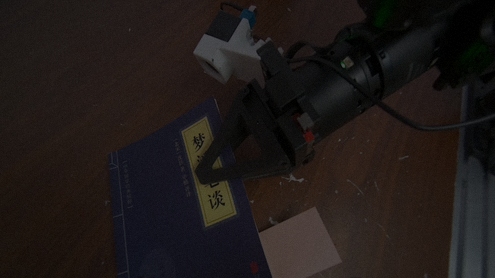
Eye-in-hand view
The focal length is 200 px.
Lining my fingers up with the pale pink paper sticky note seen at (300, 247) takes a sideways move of 48 mm to the right.
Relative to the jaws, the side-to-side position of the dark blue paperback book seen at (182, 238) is 55 mm to the left.
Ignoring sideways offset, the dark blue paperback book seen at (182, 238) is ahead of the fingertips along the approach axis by 55 mm.
